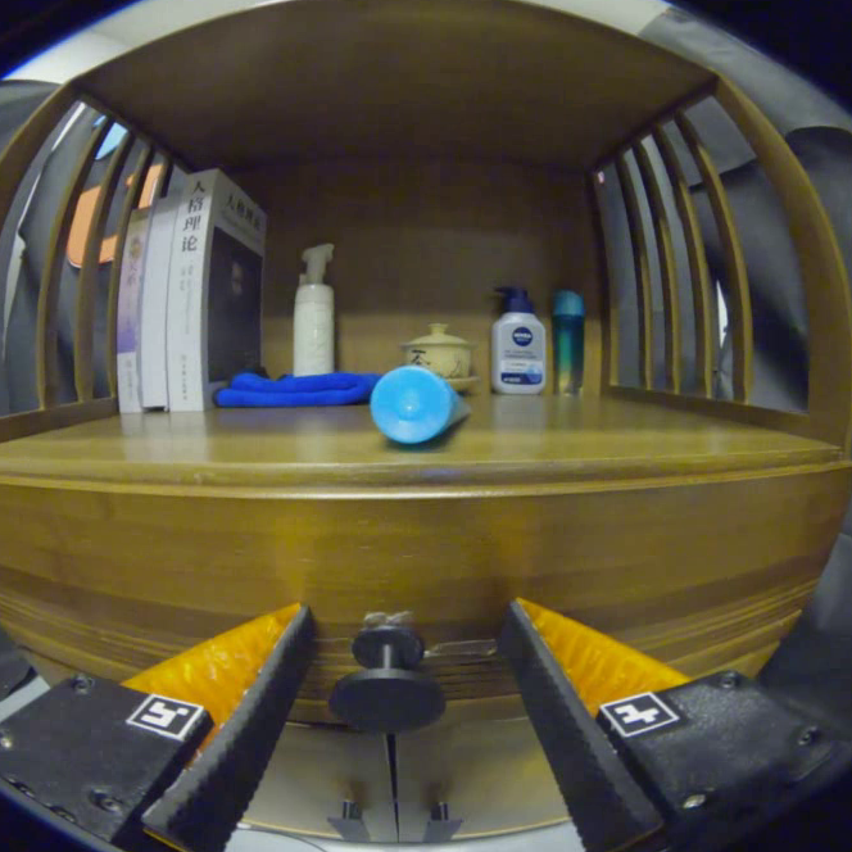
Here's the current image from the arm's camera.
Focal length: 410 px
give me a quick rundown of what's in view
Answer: a wooden cabinet has an open shelf holding some books, a blue cloth, a lidded cup, a few bottles and a light blue tube-like item lying near the front. below the shelf is a drawer with a black knob, and two gripper fingers reach in from the bottom.
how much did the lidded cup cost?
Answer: can't tell from the photo
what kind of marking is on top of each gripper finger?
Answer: each one has a square black and white marker, like a little printed code.
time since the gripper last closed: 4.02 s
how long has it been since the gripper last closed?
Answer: 4.02 s
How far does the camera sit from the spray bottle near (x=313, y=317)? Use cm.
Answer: 41 centimeters.
